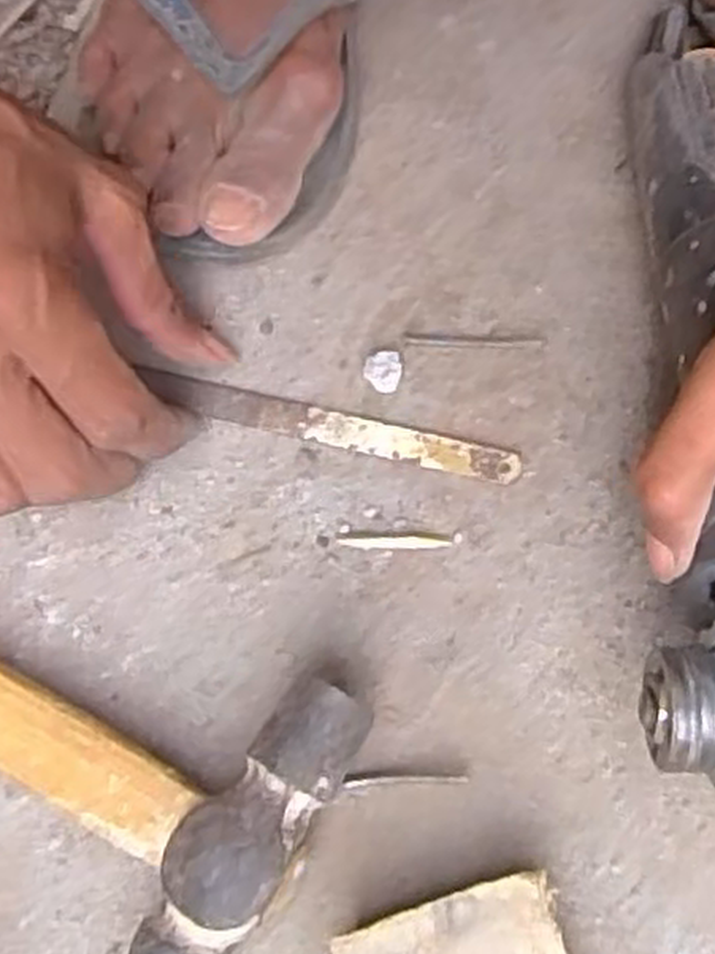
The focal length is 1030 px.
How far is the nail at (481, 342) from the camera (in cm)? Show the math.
Edge pixels: (402, 342), (543, 340)
True span ≈ 5.1 cm
Span in pixels = √((543 − 402)² + (342 − 340)²) = 141 px
Depth = focal length × true span ÷ span in pixels = 1030 × 5.1 ÷ 141 = 37.3 cm
